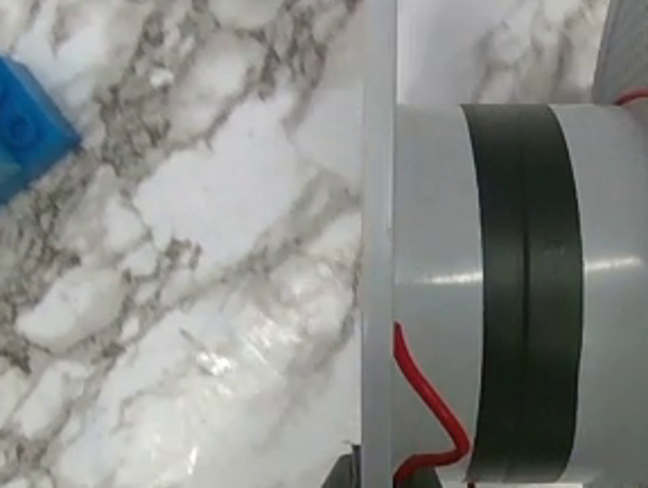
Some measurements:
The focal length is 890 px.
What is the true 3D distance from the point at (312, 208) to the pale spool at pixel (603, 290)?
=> 16.7 centimeters
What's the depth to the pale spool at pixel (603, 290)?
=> 14.7 centimeters
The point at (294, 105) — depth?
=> 30.5 centimeters
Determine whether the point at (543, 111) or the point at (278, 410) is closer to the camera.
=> the point at (543, 111)
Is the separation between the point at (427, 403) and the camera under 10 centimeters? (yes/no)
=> no
